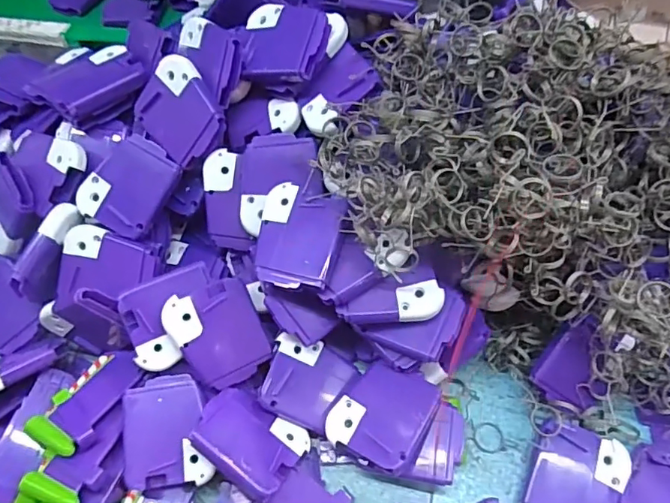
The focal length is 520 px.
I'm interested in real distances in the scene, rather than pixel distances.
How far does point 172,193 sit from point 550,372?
263mm

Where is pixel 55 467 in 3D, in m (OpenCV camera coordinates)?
(-0.160, 0.123, 0.297)

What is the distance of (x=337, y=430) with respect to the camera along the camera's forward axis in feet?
1.00

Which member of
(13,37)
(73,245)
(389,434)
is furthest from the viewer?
(13,37)

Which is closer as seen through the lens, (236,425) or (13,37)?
(236,425)

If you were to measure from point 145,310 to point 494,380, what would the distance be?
22.6cm

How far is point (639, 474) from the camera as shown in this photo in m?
0.31

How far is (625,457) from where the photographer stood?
12.13 inches

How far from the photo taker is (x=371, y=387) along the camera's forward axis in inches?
12.51

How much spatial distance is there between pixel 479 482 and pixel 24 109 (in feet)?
1.37

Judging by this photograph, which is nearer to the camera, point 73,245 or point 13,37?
point 73,245

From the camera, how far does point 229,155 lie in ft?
1.10

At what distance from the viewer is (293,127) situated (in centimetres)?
33.4

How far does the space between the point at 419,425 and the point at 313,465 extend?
0.238ft

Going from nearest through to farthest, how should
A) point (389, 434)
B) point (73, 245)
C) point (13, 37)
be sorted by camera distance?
1. point (389, 434)
2. point (73, 245)
3. point (13, 37)

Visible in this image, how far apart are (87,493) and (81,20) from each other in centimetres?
46.2

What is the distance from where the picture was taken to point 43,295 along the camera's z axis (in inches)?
13.11

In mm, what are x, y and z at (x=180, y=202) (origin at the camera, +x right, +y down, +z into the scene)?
(-103, -33, 348)

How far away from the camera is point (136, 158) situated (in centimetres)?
33.6

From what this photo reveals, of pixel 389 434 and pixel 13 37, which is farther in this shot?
pixel 13 37

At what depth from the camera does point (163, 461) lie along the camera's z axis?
298 millimetres

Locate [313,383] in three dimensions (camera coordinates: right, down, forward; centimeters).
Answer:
(-1.3, 8.3, 32.8)
